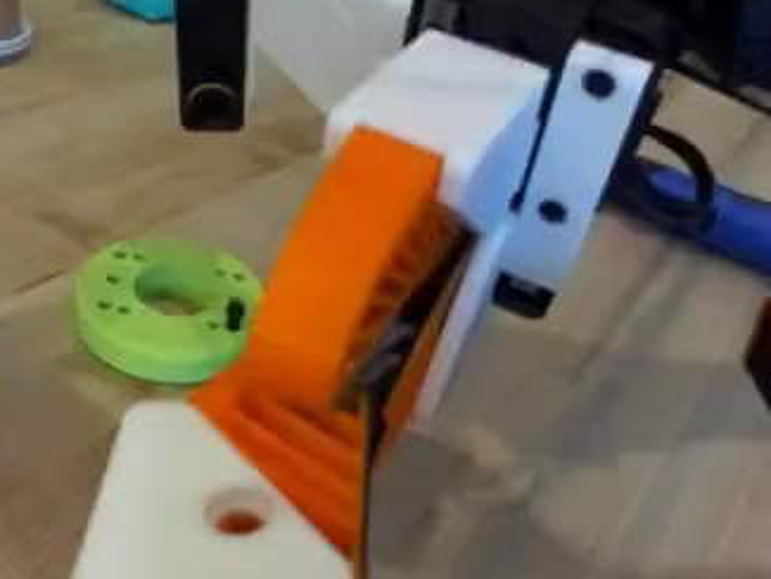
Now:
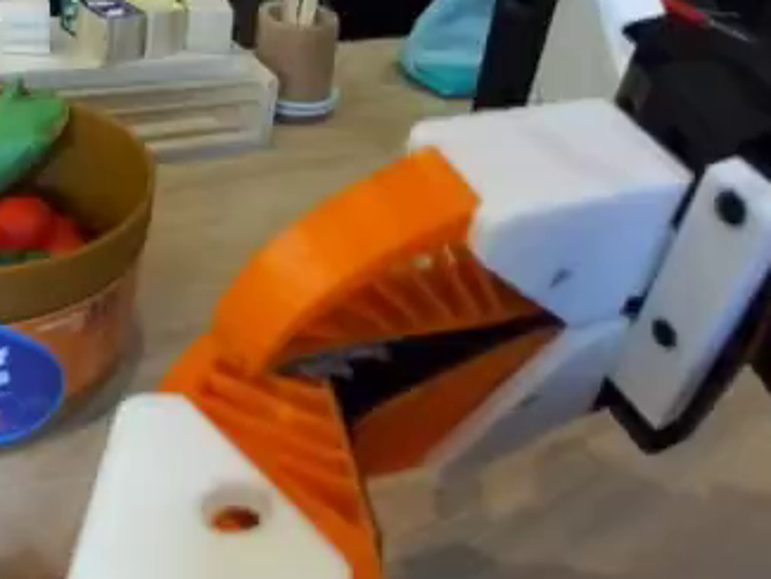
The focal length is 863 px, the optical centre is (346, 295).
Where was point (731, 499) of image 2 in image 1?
[485, 395]
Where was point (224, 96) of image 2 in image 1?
out of view
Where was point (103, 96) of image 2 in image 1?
out of view
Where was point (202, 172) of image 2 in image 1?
out of view
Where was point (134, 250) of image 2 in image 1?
out of view
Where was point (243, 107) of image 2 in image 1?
out of view
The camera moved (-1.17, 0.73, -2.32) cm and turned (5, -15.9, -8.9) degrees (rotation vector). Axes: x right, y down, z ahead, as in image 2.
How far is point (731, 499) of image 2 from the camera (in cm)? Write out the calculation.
In image 1: (485, 395)
Lens distortion: small
Corrected for the turn = (485, 395) rotated by (-5, 15.9, 8.9) degrees = (727, 527)
Shift in y = 527 − 499 = 28 px
Pixels from centre = 527 − 295 = 232 px
Depth = (focal length × move down − pixels from centre × move ahead) ÷ shift = (863 × 0.73 − 232 × (-2.32)) ÷ 28 = (629.99 − (-538.24)) ÷ 28 = 1168.23 ÷ 28 = 41.7 cm
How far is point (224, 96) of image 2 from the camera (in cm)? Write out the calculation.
In image 1: out of view, so can't triangulate
Estimated depth ≈ 56.5 cm
